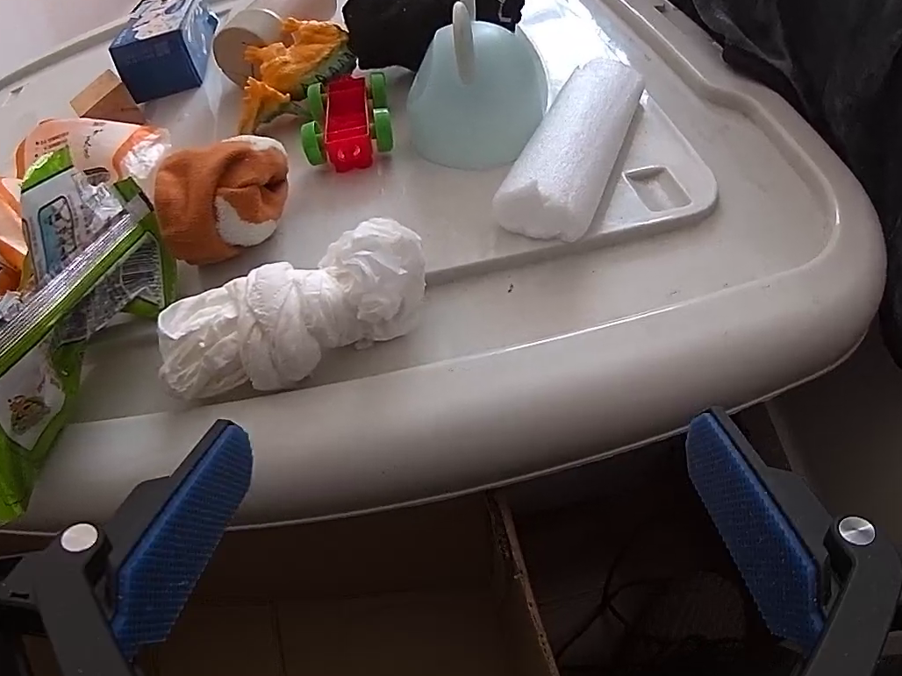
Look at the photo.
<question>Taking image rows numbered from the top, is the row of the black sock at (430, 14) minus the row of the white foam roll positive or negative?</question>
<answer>Negative.</answer>
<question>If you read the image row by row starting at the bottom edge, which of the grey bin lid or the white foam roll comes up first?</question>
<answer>The grey bin lid.</answer>
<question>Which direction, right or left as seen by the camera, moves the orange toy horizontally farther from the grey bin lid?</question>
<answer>Left.</answer>
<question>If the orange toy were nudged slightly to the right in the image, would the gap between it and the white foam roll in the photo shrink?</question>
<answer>Yes.</answer>
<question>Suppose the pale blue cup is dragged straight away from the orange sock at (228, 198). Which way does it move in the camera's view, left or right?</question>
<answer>Right.</answer>
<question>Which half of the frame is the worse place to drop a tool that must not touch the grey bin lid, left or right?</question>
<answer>Right.</answer>
